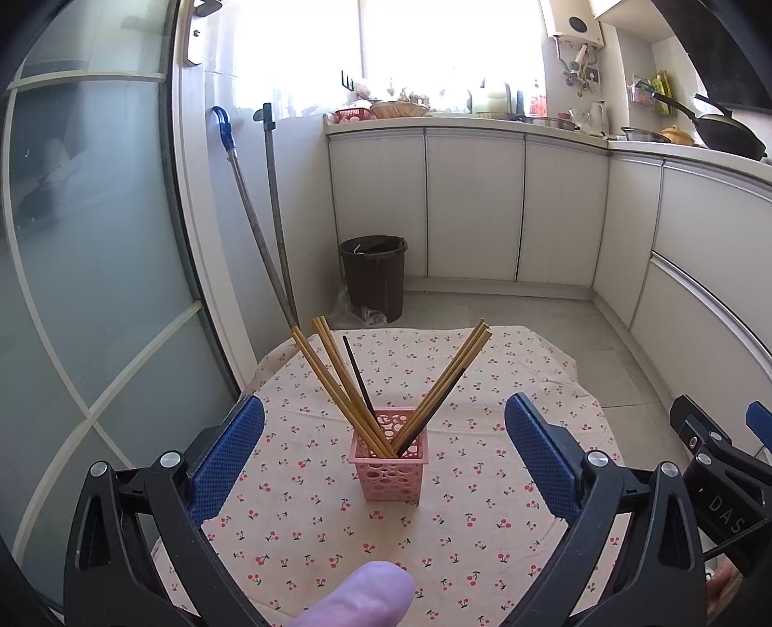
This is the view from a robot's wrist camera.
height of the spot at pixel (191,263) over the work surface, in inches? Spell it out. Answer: Ten inches
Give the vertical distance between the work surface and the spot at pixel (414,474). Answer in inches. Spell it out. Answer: Three inches
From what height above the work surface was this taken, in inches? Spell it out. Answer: Fourteen inches
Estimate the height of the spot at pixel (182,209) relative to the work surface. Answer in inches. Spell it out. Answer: Thirteen inches
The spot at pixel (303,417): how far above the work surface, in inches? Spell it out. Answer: Zero inches
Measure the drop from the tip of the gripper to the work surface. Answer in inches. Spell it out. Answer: Ten inches
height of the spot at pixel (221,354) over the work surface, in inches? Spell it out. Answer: Three inches
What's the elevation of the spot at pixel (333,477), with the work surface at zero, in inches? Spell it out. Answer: Zero inches
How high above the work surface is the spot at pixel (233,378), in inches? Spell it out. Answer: One inch
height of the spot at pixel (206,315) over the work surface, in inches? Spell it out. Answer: Six inches
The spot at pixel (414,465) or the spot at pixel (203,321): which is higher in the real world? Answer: The spot at pixel (203,321)
